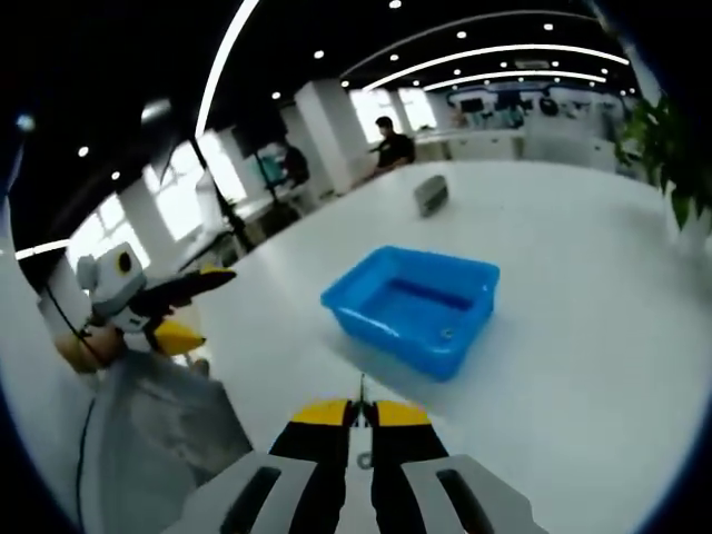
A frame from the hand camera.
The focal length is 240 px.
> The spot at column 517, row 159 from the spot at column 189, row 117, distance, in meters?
4.524 m
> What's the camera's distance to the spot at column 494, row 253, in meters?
0.311 m
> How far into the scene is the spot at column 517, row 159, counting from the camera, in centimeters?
181.5 cm
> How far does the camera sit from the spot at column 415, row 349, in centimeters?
18.3 cm
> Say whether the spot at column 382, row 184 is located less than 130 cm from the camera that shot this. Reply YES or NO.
YES
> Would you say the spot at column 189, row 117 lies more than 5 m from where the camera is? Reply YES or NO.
NO
